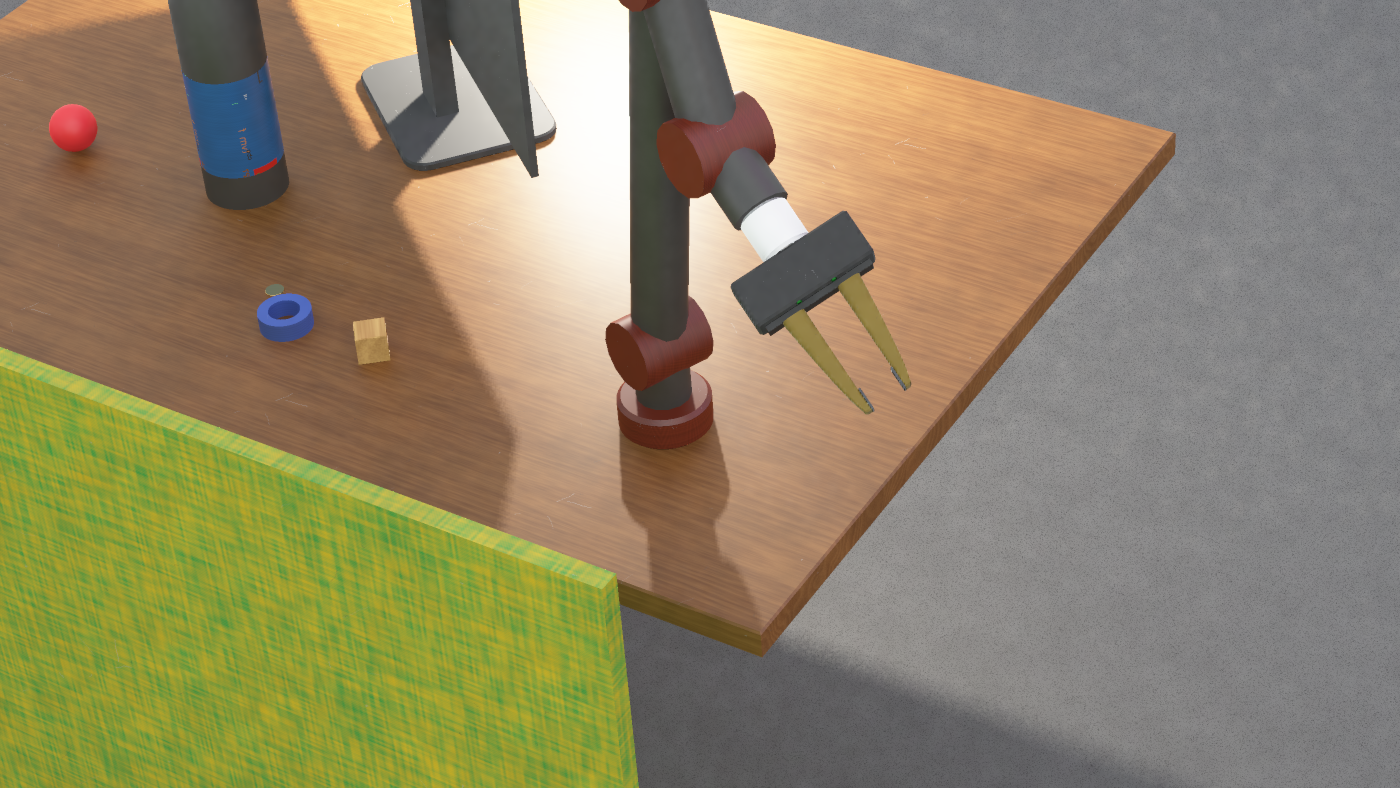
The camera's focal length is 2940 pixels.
[request] Give me the depth of the monitor at pixel (446, 96).
(1) 5.0 m
(2) 3.2 m
(3) 7.8 m
(4) 12.2 m
[reply] 2
[request] What's the range from the camera to the ball at pixel (73, 128)?
(1) 5.2 m
(2) 3.1 m
[reply] 2
[request] How much farther into the scene does pixel (534, 100) lie than pixel (110, 671)?
(1) 1.0 m
(2) 0.5 m
[reply] 2
[request] How far from the camera would you say pixel (403, 0) is?
(1) 4.8 m
(2) 3.4 m
(3) 1.7 m
(4) 2.4 m
[reply] 2
[request] What's the camera depth reading for the cube at pixel (371, 341)?
(1) 2.8 m
(2) 4.1 m
[reply] 1
[request] Tell me how far it is between the ball at pixel (73, 128) and the monitor at pixel (446, 96).
(1) 0.2 m
(2) 0.8 m
(3) 0.4 m
(4) 1.7 m
[reply] 3
[request] What depth does the camera see pixel (656, 514) at?
(1) 2.6 m
(2) 4.0 m
[reply] 1
[request] What's the camera's distance to pixel (864, 614)?
(1) 2.4 m
(2) 1.1 m
(3) 3.6 m
(4) 1.6 m
[reply] 3
